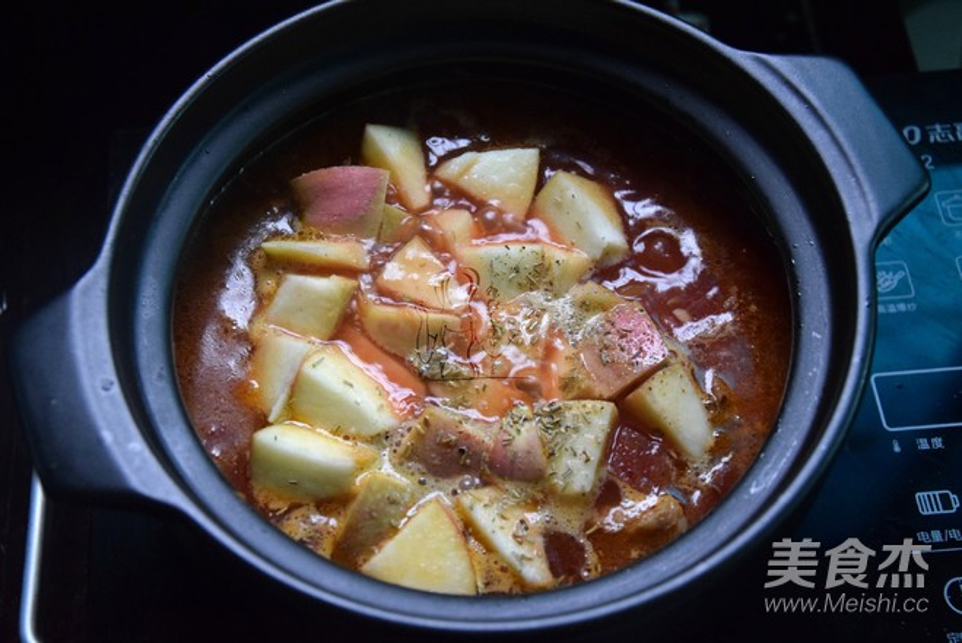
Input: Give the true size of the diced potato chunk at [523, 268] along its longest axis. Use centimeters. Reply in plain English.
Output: Somewhere around 4.3 centimeters.
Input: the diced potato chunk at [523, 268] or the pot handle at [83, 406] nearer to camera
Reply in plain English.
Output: That's the pot handle.
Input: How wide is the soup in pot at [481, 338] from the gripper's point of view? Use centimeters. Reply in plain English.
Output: Close to 20.7 centimeters.
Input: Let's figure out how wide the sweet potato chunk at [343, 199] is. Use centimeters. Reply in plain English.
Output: 3.1 centimeters wide.
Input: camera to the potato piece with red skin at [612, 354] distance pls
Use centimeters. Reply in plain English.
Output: I'd say 54.8 centimeters.
